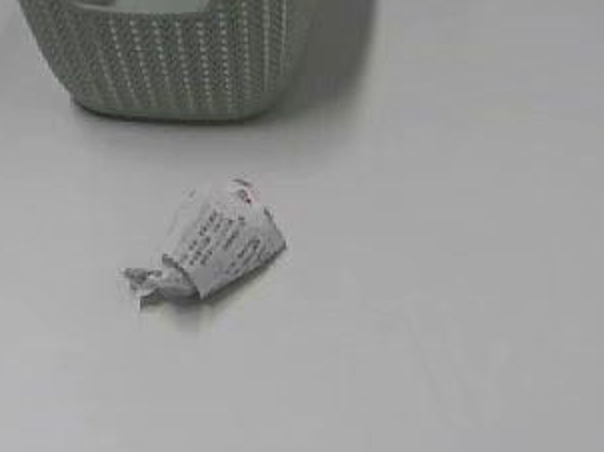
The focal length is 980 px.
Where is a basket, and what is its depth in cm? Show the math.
Pixel: (163, 17)
Endpoints: (27, 19), (311, 19)
Span in pixels = 311 − 27 = 284 px
Physical span ≈ 13.8 cm
Distance = focal length × physical span / span in pixels = 980 × 13.8 / 284 = 47.6 cm
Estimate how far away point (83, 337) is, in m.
0.429
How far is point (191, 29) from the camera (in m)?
0.458
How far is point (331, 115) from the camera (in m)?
0.513
